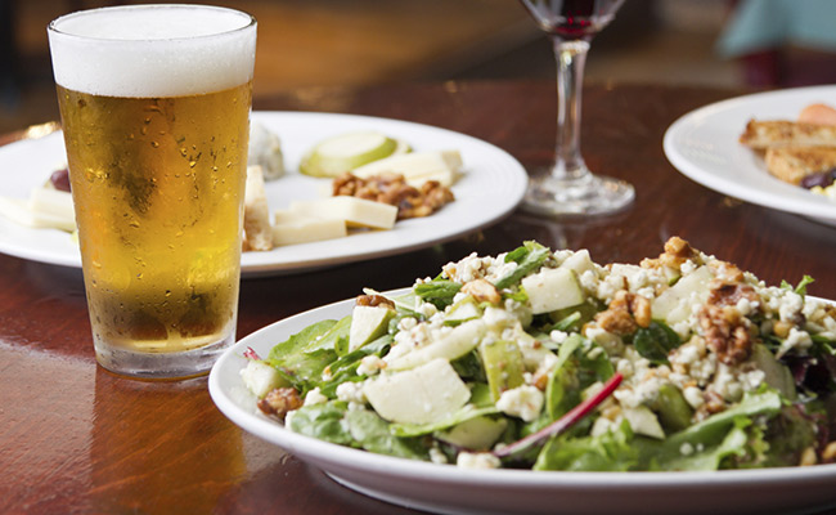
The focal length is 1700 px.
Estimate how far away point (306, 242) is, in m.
0.895
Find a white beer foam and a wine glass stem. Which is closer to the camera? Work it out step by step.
White beer foam: at (152, 49), depth: about 72.0 cm
Wine glass stem: at (569, 108), depth: about 104.3 cm
Depths: 72.0 < 104.3
Answer: white beer foam
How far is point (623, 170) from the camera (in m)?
1.090
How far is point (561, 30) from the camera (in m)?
1.028
